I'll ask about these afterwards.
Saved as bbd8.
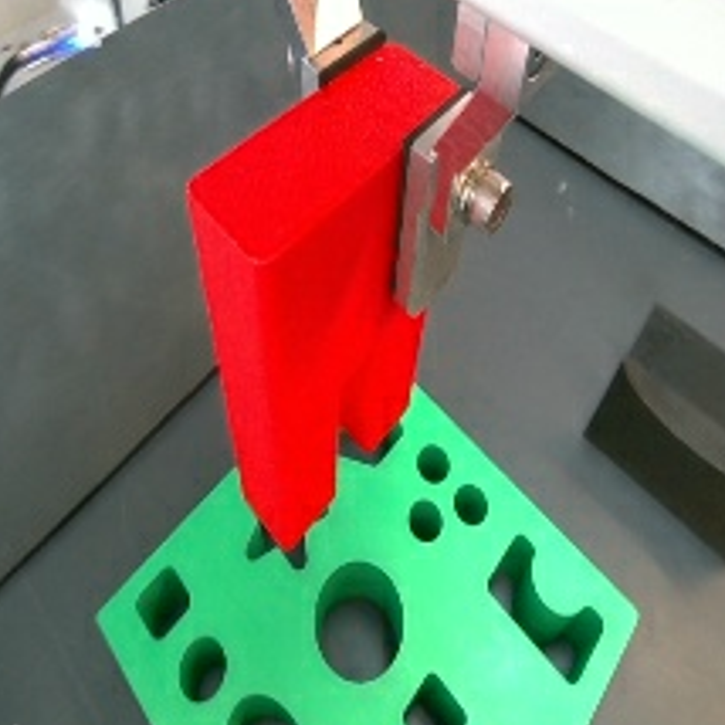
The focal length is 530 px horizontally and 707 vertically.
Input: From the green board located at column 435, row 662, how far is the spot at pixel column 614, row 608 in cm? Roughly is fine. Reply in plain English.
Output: I get 11 centimetres.
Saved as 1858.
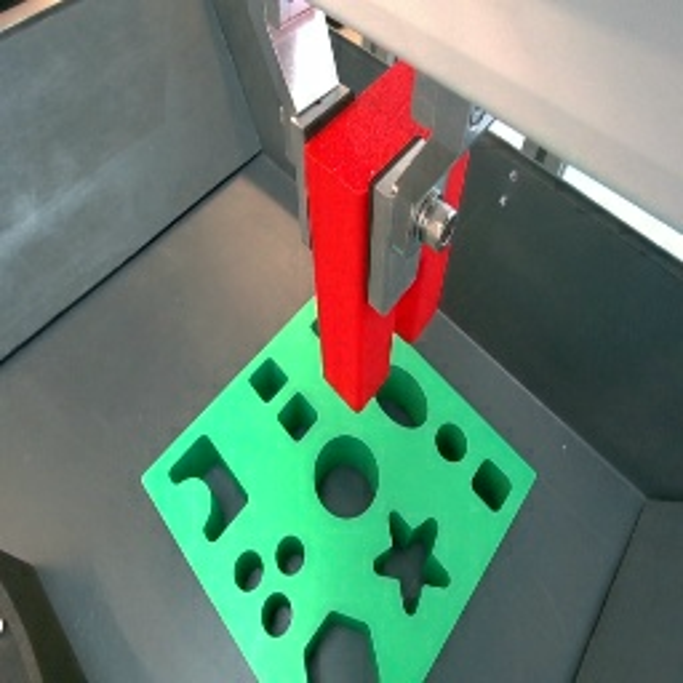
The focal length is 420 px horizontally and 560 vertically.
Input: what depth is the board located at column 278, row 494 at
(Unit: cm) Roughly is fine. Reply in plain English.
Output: Close to 33 centimetres.
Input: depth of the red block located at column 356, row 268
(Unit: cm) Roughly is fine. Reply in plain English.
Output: About 14 centimetres from the camera.
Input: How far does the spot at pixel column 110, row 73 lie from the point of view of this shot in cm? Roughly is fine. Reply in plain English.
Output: Depth: 45 centimetres.
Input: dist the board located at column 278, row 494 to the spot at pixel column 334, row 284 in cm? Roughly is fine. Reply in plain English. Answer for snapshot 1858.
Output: It comes to 21 centimetres.
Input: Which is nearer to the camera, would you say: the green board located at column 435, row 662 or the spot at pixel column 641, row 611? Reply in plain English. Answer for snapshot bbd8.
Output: The green board located at column 435, row 662 sits closer.
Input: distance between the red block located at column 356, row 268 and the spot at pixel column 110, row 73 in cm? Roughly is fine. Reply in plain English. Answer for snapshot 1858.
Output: Just about 45 centimetres.
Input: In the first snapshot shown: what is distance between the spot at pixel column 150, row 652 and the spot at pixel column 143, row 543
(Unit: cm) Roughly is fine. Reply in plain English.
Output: I get 9 centimetres.
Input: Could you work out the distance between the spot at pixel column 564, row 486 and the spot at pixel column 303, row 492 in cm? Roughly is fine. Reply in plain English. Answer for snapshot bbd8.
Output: roughly 30 centimetres
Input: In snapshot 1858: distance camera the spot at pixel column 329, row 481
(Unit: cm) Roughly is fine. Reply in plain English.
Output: It's about 38 centimetres away.
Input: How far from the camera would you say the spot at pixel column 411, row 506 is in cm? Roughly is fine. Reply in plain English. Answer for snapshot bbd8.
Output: I'd estimate 35 centimetres.
